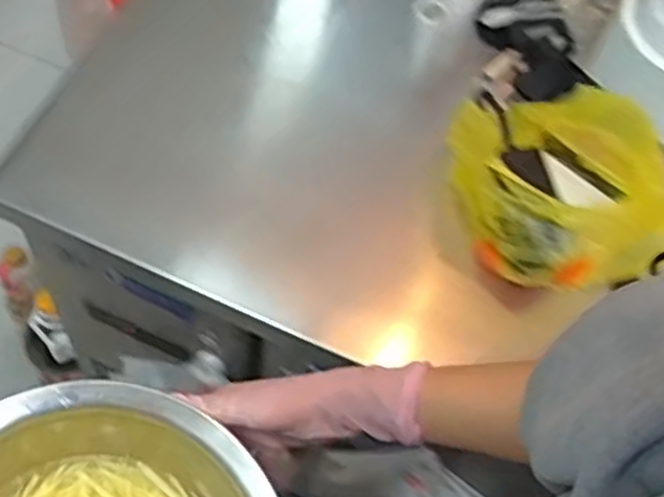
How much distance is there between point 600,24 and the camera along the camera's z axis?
0.99m

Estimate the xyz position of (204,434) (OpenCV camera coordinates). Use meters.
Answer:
(-0.087, 0.127, 0.531)

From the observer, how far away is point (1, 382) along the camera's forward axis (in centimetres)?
144.2

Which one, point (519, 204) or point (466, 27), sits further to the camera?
point (466, 27)

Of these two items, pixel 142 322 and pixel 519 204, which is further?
pixel 142 322

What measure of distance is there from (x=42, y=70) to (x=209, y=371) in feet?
4.22

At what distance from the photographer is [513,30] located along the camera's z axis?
953 millimetres

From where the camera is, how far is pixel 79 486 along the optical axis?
57.8cm

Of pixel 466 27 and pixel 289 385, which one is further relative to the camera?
pixel 466 27

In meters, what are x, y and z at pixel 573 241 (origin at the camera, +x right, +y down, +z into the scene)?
(0.217, -0.005, 0.751)

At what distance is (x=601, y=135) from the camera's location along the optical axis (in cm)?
78.9

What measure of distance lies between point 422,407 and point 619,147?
14.64 inches

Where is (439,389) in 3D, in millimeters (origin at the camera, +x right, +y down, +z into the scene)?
(72, 97, 548)

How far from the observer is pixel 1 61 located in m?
1.87

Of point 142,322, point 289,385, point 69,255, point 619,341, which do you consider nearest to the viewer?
point 619,341

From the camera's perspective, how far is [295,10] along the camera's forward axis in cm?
109.1

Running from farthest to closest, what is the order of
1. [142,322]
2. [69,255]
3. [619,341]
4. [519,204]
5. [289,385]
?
[142,322], [69,255], [519,204], [289,385], [619,341]

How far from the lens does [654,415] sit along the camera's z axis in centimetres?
32.4

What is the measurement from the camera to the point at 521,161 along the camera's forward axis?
864 mm

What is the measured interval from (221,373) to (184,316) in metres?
0.10

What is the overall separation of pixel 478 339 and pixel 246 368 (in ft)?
0.88

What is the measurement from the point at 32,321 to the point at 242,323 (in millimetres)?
614

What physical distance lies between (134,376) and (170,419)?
497 mm
